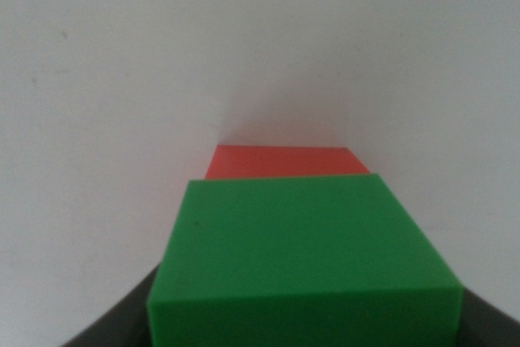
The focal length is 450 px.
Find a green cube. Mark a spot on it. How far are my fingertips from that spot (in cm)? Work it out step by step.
Where the fingertips would meet: at (299, 278), depth ~ 11.9 cm
Green cube: at (303, 266), depth ~ 8.3 cm
Forward = object depth - fingertip depth = 8.3 - 11.9 = -3.6 cm
Right of the fingertips ~ 0.0 cm
Down from the fingertips ~ -1.1 cm
Straight-line distance = sqrt(forward**2 + right**2 + down**2) = sqrt((-3.6)**2 + 0.0**2 + (-1.1)**2) = 3.8 cm
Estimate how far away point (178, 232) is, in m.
0.092
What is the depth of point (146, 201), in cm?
17.5
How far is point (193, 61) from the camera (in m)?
0.162
